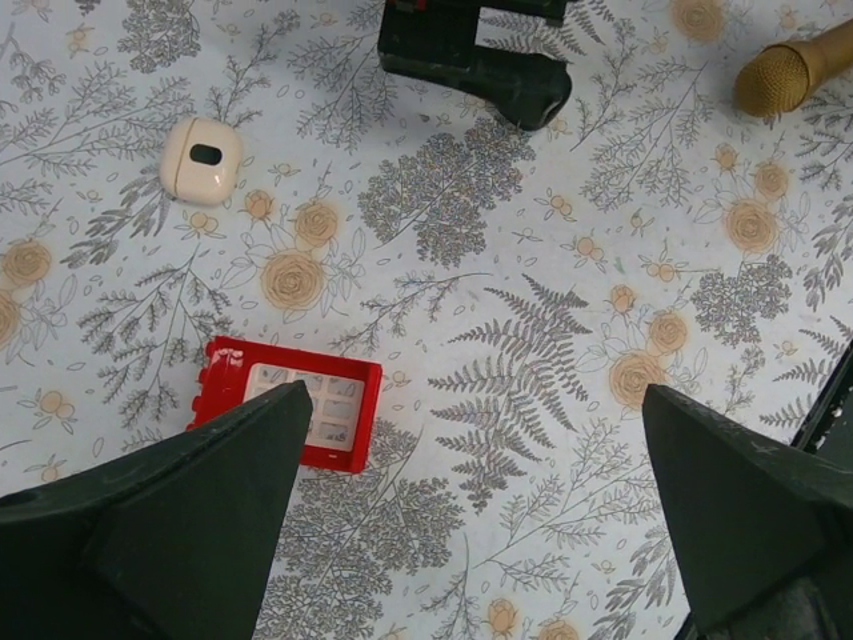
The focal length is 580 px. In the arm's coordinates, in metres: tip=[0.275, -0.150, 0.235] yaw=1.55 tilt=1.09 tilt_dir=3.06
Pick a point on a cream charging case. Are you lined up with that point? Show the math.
Cream charging case: at (201, 159)
Going straight down, the gripper lands at: (436, 427)
Error right in the picture ≈ -0.149 m
Error up in the picture ≈ 0.160 m
Picture right, in the arm's axes = (cos(yaw), sin(yaw)) = (cos(1.55), sin(1.55)) = (0.021, 1.000)
Picture up, in the arm's axes = (-sin(yaw), cos(yaw)) = (-1.000, 0.021)
Move = error right * picture right + error up * picture up = -0.149 * (0.021, 1.000) + 0.160 * (-1.000, 0.021) = (-0.163, -0.146) m
New position = tip + move = (0.275, -0.150) + (-0.163, -0.146) = (0.112, -0.296) m
Length of the move = sqrt((-0.163)^2 + (-0.146)^2) = 0.219 m
Lined up (within 0.02 m)? 0.219 >= 0.02, so no
